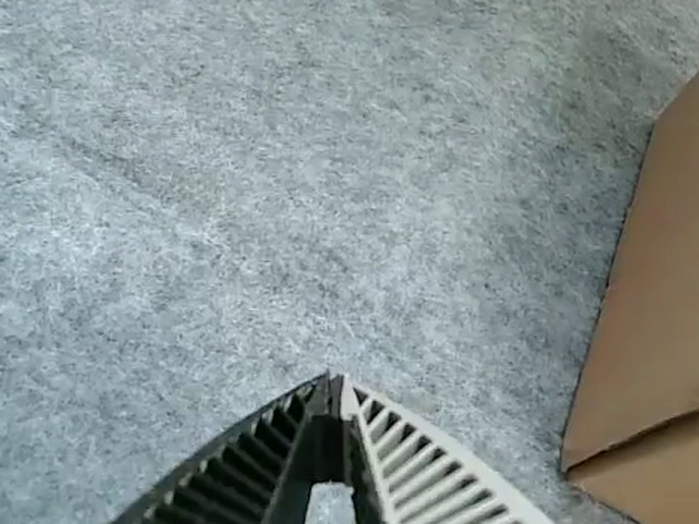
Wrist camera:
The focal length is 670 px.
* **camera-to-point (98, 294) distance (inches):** 6.6
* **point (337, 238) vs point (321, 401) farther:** point (337, 238)
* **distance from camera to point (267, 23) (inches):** 9.4
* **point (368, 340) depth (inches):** 7.3
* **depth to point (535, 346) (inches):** 7.9
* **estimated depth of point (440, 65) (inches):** 10.1
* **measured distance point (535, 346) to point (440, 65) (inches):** 4.5
